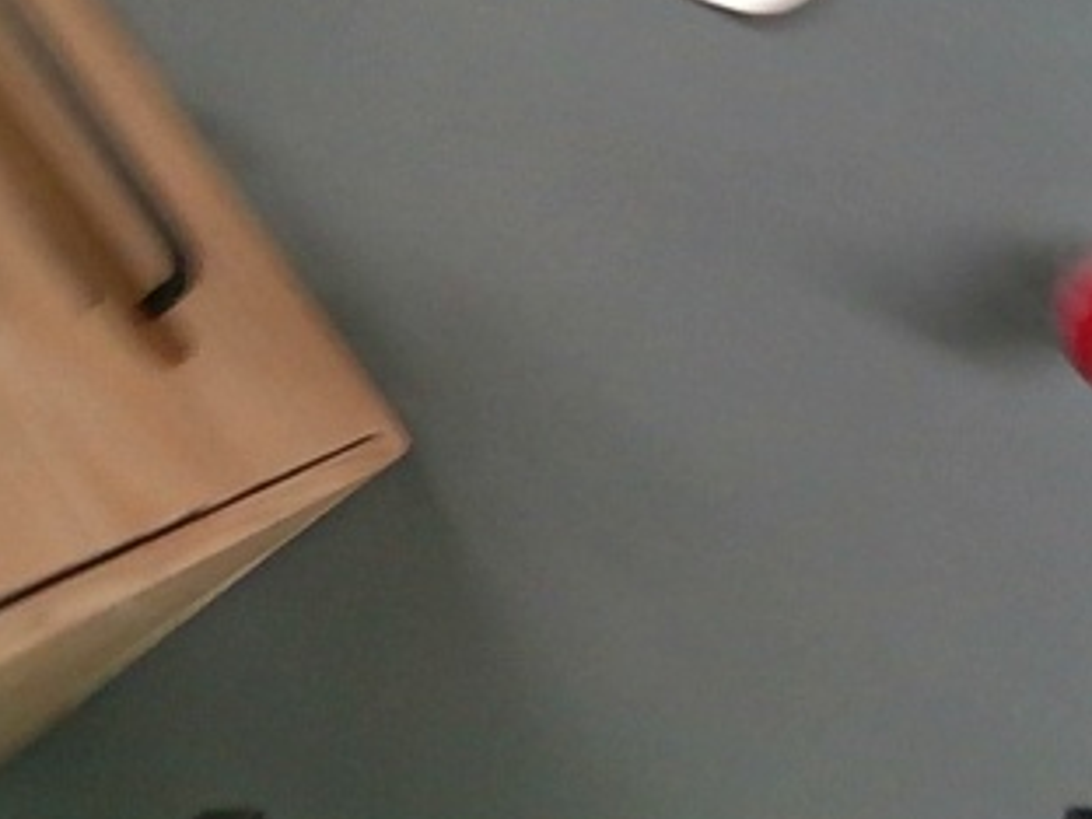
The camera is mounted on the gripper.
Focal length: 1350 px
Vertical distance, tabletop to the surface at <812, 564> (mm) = 0
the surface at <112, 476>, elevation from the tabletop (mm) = 200
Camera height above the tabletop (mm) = 619
